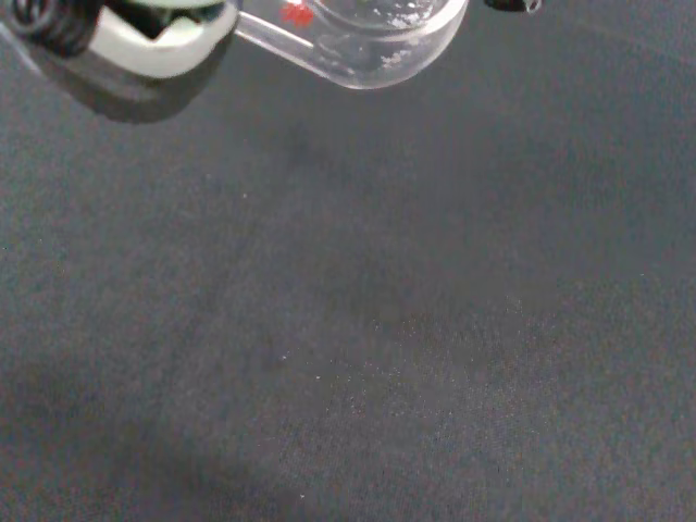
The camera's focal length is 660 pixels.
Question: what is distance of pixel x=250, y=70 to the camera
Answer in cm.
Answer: 27.0

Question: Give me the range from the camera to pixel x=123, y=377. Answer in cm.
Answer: 16.2

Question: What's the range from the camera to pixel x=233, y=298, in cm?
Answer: 18.8

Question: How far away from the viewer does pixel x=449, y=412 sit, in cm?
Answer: 17.9

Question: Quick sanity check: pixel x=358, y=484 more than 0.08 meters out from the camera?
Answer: Yes.

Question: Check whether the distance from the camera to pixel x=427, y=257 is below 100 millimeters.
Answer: No.

